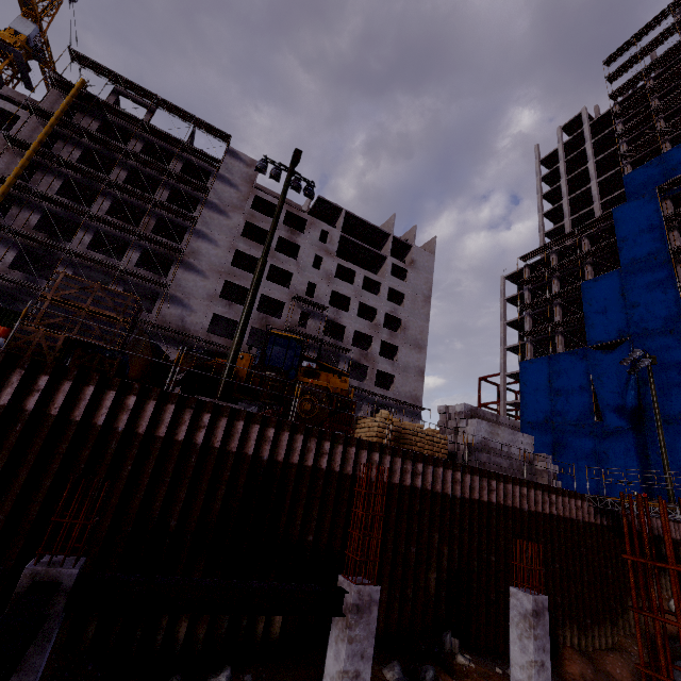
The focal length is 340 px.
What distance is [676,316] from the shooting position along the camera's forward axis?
30.4 m

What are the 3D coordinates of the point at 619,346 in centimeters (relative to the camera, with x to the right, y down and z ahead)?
(2745, 58, 3347)

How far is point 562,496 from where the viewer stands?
54.0 feet

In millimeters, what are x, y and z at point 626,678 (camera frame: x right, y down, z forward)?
(11275, 13333, 13438)

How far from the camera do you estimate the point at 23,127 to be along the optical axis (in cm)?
3108

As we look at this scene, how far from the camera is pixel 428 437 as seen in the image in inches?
586

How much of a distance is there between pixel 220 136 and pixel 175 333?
2423 centimetres

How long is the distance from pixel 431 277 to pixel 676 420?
103 feet

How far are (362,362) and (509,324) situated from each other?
24147mm

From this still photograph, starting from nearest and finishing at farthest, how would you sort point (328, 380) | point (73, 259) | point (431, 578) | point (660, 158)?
point (431, 578) → point (328, 380) → point (73, 259) → point (660, 158)

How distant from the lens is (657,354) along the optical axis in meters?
30.7

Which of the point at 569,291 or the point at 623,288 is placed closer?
the point at 623,288

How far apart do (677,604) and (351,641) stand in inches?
206

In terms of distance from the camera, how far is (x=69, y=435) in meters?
8.44

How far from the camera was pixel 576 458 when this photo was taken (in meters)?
33.8

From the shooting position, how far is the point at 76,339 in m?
9.82

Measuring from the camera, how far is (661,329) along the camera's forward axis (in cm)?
3105

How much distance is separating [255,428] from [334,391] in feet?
16.9

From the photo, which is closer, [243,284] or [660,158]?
[243,284]

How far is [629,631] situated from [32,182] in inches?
2031

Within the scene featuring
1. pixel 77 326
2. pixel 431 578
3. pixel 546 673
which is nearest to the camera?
pixel 546 673

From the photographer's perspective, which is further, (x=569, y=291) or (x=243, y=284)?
(x=569, y=291)

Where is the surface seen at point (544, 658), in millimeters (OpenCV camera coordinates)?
(4724, 7364, 7895)
